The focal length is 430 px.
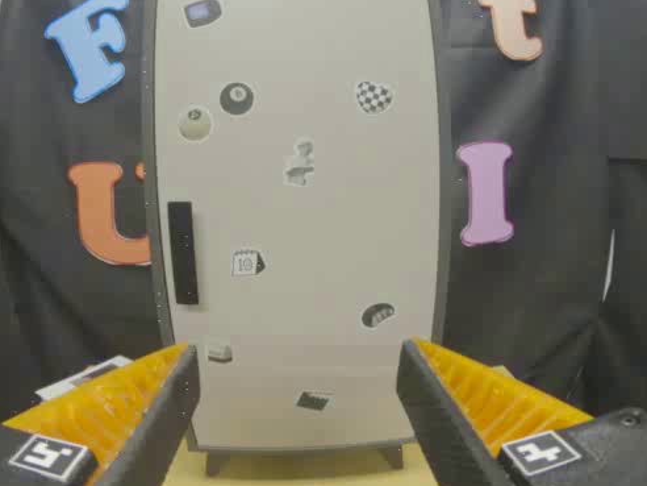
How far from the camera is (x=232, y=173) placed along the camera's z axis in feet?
1.67

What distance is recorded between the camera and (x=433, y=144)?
1.714 feet

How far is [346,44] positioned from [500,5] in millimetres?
861

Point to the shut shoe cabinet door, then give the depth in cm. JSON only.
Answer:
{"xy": [299, 203], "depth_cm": 52.7}

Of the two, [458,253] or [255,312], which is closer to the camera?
[255,312]

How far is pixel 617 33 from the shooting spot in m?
0.94

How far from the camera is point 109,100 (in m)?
0.98

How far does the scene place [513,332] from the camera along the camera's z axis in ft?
4.10

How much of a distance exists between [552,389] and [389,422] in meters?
1.03

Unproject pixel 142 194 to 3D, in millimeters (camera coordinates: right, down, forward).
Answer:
(-467, -137, 1039)

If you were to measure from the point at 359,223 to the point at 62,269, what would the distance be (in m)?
0.94

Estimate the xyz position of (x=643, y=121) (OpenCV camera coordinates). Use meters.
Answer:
(0.948, -0.358, 0.955)

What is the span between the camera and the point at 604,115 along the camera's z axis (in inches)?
42.46

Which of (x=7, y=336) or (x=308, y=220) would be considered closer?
(x=308, y=220)

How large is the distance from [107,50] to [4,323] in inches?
37.69

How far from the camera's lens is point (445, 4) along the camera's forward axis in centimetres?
99.3

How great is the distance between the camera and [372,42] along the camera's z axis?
19.05 inches

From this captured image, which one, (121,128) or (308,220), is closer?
(308,220)
